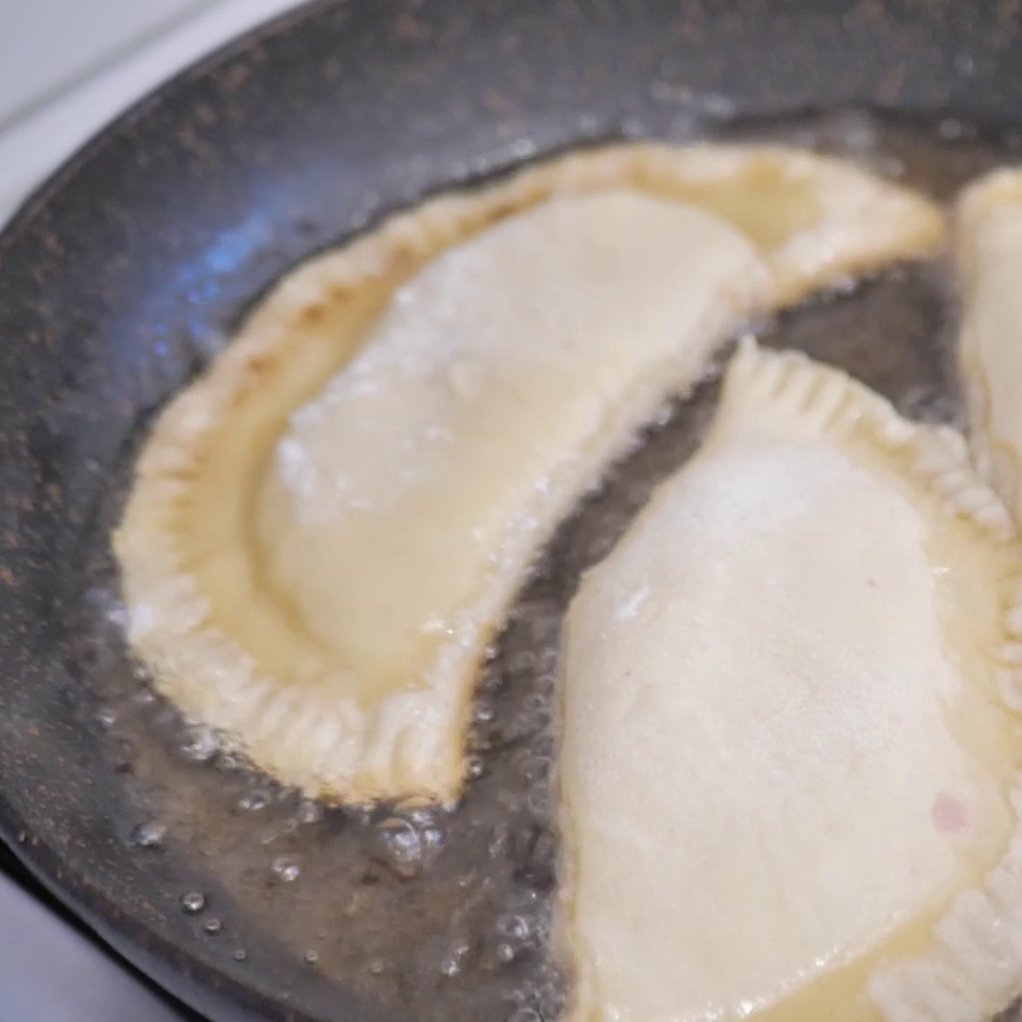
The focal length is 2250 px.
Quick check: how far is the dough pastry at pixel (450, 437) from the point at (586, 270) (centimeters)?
3.9 cm
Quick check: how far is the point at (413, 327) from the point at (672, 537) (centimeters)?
6.2 cm
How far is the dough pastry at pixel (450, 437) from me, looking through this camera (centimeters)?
33.1 cm
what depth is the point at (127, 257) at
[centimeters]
35.0 cm
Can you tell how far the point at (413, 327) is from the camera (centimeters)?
34.3 cm
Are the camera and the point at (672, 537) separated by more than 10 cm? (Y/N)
Y
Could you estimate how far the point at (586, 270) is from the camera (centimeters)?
35.3 cm
